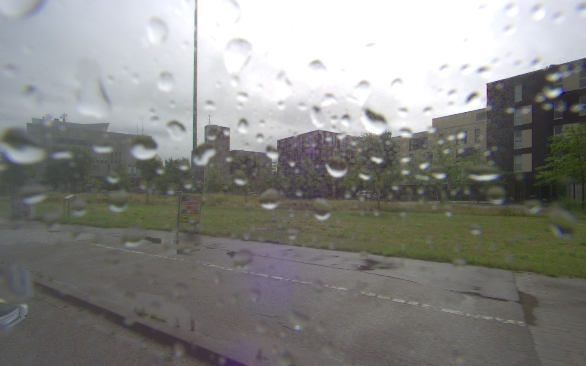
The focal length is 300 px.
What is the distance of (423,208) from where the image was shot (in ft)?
64.9

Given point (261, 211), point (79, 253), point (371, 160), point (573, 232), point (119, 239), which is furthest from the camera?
point (371, 160)

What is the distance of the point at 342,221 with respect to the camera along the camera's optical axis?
1370 centimetres

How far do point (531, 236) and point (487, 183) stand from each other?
107 ft

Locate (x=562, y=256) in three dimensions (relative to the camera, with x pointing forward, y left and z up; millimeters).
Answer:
(6603, -5936, -1442)

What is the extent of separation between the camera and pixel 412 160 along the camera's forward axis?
51.9 meters

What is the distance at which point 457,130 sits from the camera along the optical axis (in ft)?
181

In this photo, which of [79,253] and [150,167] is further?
[150,167]

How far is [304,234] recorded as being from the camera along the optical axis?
9457 mm

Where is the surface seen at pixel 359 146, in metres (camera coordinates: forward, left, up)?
(21.85, -4.86, 2.93)

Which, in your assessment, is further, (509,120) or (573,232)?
(509,120)

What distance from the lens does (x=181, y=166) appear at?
47.8m

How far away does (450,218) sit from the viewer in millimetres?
15798

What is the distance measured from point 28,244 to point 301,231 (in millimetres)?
7461

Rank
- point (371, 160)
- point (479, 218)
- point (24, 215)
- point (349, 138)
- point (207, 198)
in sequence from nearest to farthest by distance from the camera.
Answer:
point (24, 215) < point (479, 218) < point (371, 160) < point (207, 198) < point (349, 138)

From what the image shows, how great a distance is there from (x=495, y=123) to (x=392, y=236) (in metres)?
41.8

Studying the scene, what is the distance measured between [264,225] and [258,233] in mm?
1998

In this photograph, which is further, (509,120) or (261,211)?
(509,120)

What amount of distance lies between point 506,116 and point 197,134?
44.9 metres

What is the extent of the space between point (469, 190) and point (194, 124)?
194 feet

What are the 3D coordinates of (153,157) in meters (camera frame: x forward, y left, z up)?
(31.58, 14.78, 3.17)

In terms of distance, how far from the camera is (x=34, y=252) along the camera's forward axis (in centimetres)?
648

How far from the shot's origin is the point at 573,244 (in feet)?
27.5
